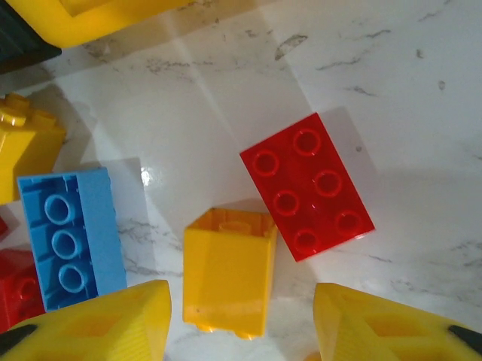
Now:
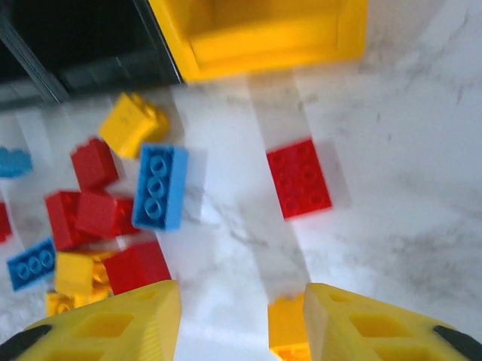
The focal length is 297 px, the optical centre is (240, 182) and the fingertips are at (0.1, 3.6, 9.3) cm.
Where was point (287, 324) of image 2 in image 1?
out of view
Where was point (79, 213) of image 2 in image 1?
out of view
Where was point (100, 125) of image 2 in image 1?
out of view
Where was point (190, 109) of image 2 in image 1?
[89, 94]
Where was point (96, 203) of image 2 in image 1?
out of view
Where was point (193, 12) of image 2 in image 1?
out of view
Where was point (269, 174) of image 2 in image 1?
[254, 188]
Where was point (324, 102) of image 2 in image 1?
[317, 43]
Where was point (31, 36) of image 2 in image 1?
out of view
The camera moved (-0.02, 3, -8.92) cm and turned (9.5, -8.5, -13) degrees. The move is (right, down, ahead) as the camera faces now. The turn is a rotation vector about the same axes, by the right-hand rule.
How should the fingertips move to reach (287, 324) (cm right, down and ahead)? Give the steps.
In image 1: out of view, so can't triangulate
Depth ~ 18.6 cm
Right of the camera = (x - centre x) * depth / focal length = (287 - 240) * 18.6 / 297 = 2.9 cm
Down from the camera = (y - centre y) * depth / focal length = (324 - 182) * 18.6 / 297 = 8.9 cm
From the fingertips = (right, down, depth) - fingertips = (2.9, 8.9, 18.6) - (0.1, 3.6, 9.3) = (2.8, 5.3, 9.3) cm
Would closing now pinch that exact spot? no
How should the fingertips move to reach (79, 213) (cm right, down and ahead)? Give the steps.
In image 1: out of view, so can't triangulate
Depth ~ 23.7 cm
Right of the camera ~ -13.0 cm
Down from the camera ~ 2.4 cm
From the fingertips = (right, down, depth) - fingertips = (-13.0, 2.4, 23.7) - (0.1, 3.6, 9.3) = (-13.1, -1.2, 14.4) cm
Would closing now pinch that exact spot? no
